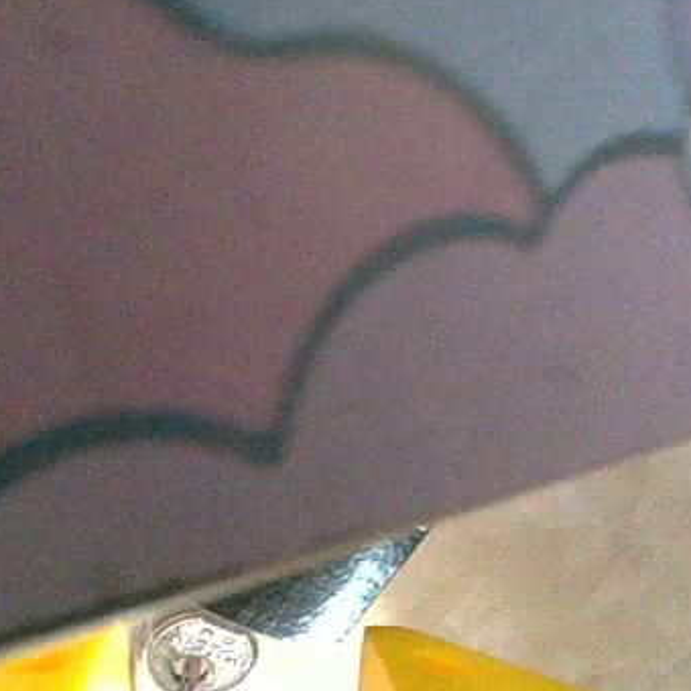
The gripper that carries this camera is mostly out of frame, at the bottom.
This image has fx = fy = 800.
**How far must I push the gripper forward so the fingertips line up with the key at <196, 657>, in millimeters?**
17 mm

